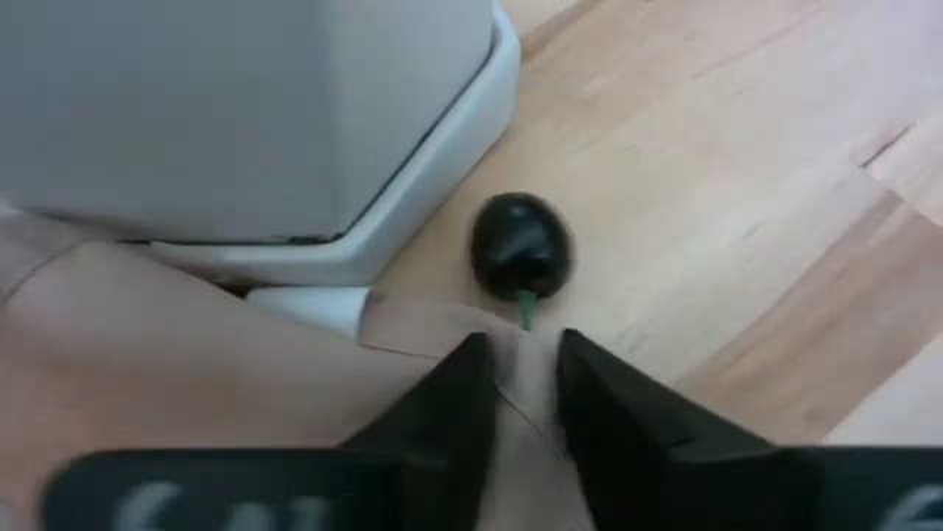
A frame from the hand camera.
Query: Planning a pinch grasp on the dark cherry: how wide is it? Reply in plain English.
Result: Something like 2.2 centimetres.
Query: What depth does the camera see the beige cloth located at (149, 363) at? Reply in plain English.
Result: Looks like 10.5 centimetres.
